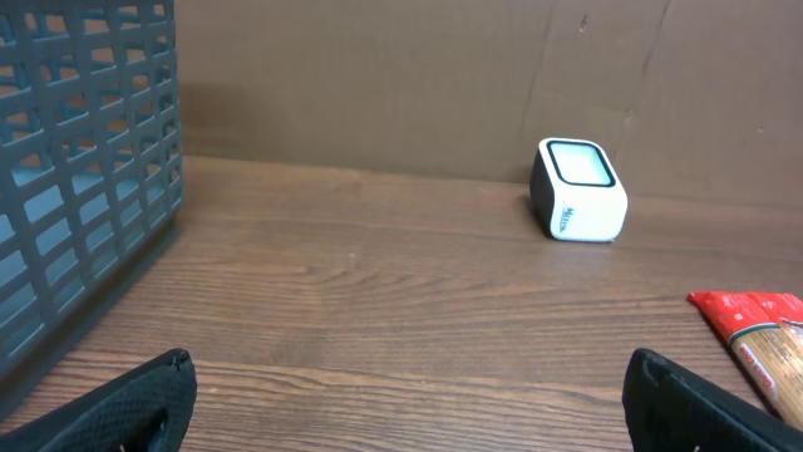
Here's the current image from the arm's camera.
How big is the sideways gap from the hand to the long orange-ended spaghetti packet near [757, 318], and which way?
30.3 cm right

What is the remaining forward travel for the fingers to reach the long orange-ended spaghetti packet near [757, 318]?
20.4 cm

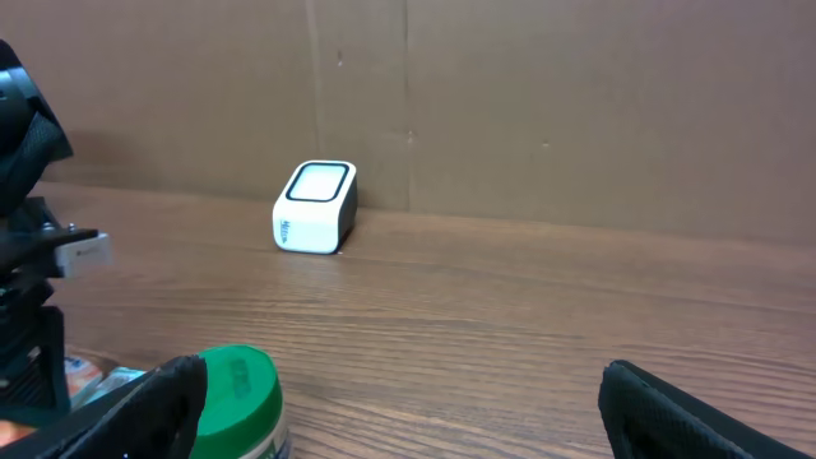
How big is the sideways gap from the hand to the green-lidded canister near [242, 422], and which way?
8.2 cm left

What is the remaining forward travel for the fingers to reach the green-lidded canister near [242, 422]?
7.6 cm

